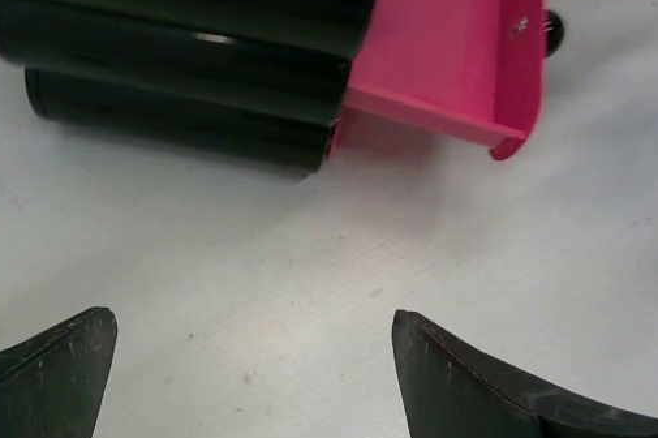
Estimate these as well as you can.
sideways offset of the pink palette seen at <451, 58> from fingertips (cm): 11.8 to the right
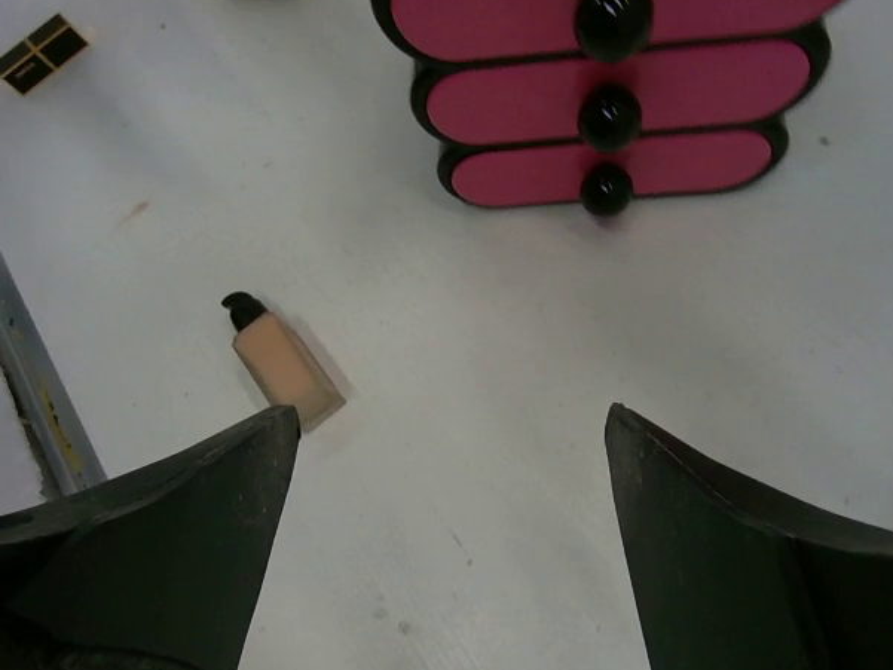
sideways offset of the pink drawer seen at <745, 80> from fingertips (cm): 12.9 to the right
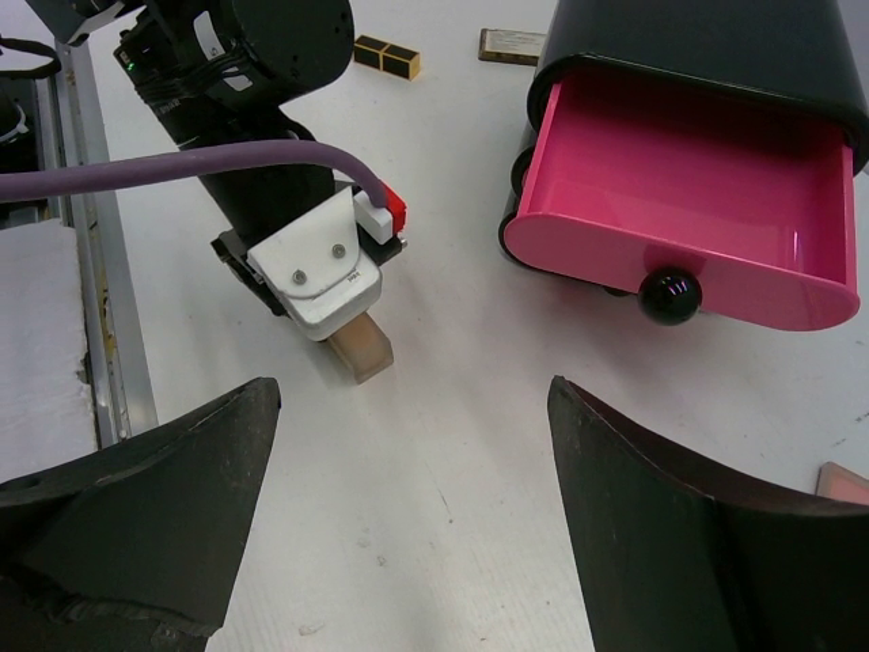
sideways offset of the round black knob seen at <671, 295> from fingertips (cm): 12.0 to the right
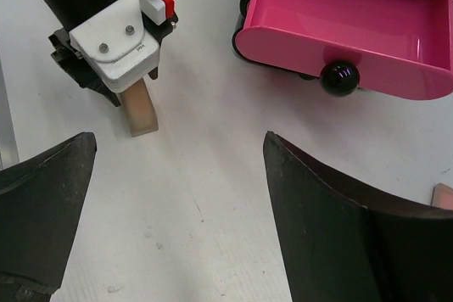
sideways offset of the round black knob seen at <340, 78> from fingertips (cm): 12.0 to the right
